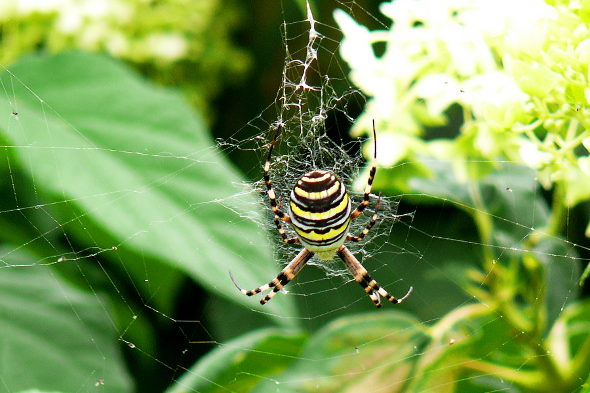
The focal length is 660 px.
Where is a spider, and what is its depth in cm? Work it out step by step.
Pixel: (322, 226)
Edges: (280, 127), (377, 306)
Apparent span = √((377 − 280)² + (306 − 127)²) = 204 px
True span ≈ 3.5 cm
Distance = focal length × true span / apparent span = 660 × 3.5 / 204 = 11.3 cm
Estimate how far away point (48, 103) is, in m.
0.128
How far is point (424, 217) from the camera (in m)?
0.158
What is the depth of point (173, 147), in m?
0.127
